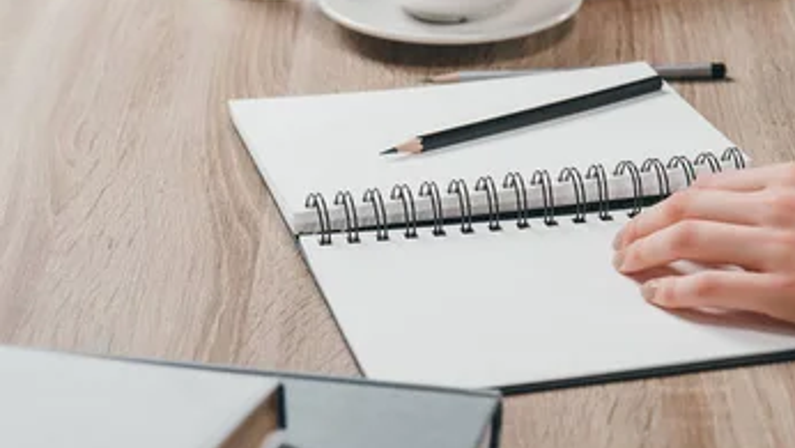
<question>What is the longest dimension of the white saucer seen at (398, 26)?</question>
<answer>It comes to about 0.14 m.</answer>
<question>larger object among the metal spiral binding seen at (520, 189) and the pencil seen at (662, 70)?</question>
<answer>In real life, the metal spiral binding.</answer>
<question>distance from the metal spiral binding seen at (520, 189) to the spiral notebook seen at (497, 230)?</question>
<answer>Just about 0.02 m.</answer>
